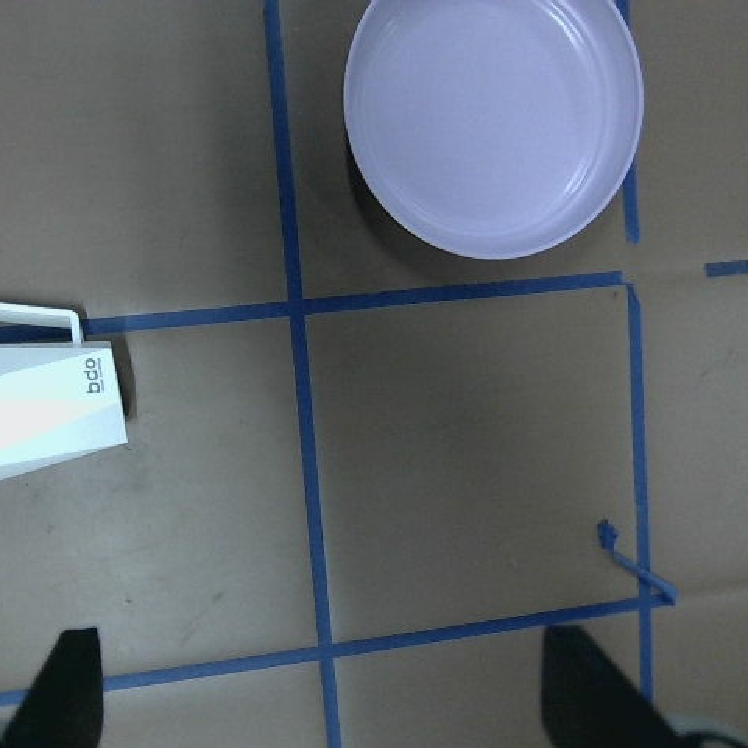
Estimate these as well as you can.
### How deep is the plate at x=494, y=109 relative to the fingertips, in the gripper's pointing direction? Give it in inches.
Roughly 13.4 in

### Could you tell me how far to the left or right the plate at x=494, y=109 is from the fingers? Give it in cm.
13.8 cm right

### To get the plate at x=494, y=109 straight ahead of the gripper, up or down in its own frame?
Up

